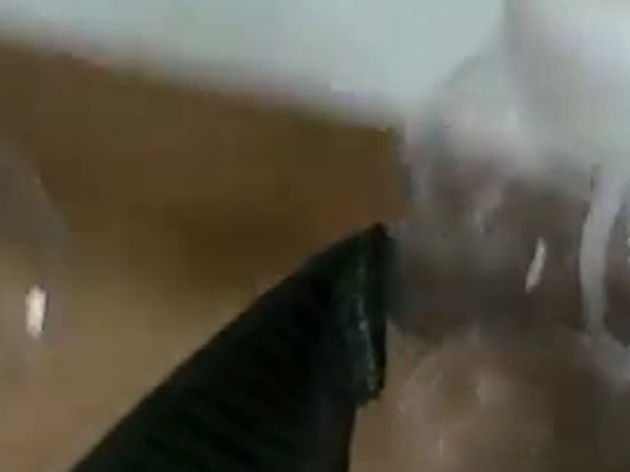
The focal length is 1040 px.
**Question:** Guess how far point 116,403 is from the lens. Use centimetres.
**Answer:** 18.8 cm, roughly.

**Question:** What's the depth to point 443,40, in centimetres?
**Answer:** The depth is 22.9 cm.

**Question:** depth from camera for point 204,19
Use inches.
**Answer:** 9.3 in from the camera.

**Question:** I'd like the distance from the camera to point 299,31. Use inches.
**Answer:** Looks like 9.2 in.

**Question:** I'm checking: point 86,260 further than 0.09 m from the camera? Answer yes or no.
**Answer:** yes

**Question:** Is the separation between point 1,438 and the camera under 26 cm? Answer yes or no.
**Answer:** yes

